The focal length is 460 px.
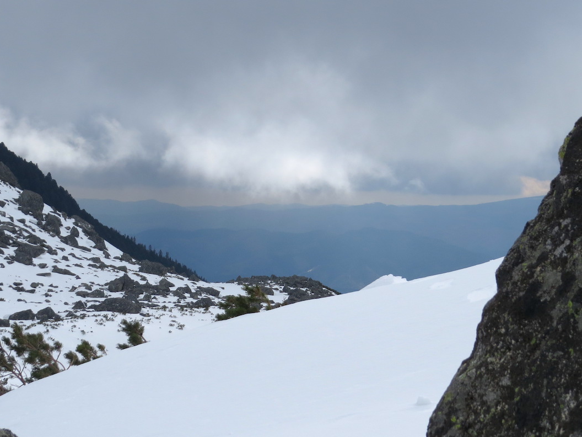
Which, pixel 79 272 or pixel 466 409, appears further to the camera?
pixel 79 272

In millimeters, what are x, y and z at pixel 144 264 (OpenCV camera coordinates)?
(-20466, 6375, 64518)

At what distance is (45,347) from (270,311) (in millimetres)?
9154

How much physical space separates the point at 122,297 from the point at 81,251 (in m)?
24.7

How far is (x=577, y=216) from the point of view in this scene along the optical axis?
2.39 metres

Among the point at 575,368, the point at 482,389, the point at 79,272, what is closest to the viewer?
the point at 575,368

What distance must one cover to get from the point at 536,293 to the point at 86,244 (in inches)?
2890

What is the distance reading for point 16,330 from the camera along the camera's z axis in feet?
53.0

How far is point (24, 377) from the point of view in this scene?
1684 centimetres

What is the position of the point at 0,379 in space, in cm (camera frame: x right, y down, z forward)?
(-1024, 568, 1637)

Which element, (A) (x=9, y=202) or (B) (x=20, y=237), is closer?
(B) (x=20, y=237)

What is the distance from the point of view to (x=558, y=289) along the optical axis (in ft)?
7.39

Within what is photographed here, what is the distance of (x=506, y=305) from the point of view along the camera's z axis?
99.3 inches

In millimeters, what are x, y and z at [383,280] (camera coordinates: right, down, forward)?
(4384, 2938, 21594)

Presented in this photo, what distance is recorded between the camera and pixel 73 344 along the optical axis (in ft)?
81.2

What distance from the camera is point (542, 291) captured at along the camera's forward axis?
2.33m

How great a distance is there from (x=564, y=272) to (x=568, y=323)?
30 centimetres

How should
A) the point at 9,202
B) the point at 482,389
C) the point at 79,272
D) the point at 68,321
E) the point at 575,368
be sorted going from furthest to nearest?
the point at 9,202, the point at 79,272, the point at 68,321, the point at 482,389, the point at 575,368

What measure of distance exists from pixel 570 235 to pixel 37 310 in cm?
3789

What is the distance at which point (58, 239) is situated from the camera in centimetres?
6282

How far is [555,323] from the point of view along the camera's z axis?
7.08 ft

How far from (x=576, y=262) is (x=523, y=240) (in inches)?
17.1

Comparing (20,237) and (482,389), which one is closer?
(482,389)
